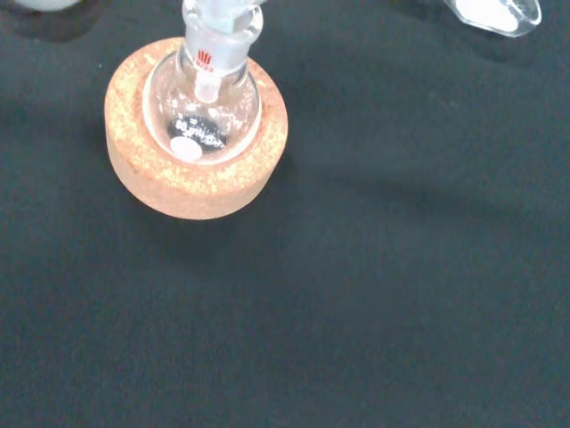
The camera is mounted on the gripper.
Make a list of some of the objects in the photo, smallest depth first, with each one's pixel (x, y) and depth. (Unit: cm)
- clear glass flask: [201, 103]; 21.5 cm
- round cork stand: [171, 186]; 22.1 cm
- white round object: [185, 149]; 22.3 cm

